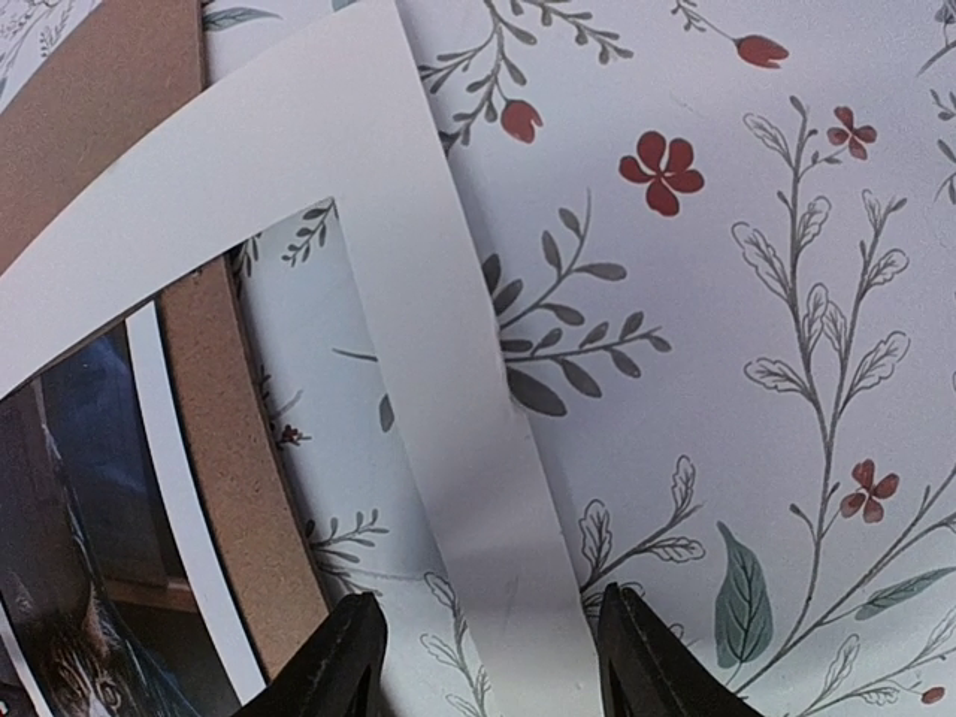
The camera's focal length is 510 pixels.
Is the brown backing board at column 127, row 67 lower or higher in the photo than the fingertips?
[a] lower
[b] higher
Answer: [b] higher
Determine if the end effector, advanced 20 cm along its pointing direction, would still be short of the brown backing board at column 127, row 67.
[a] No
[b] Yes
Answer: [a] No
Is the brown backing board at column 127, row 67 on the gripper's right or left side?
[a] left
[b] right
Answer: [a] left
